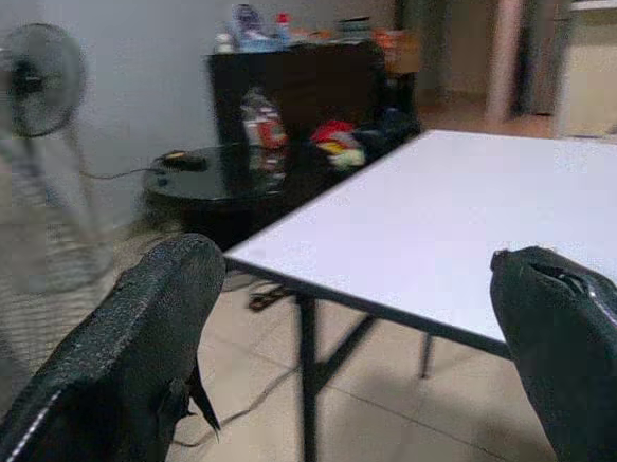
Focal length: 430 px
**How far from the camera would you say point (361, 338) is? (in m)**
0.642

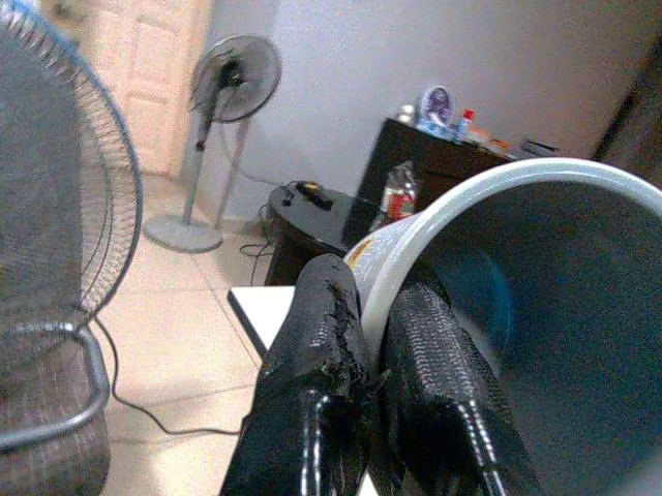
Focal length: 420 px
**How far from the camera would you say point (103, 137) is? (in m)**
0.527

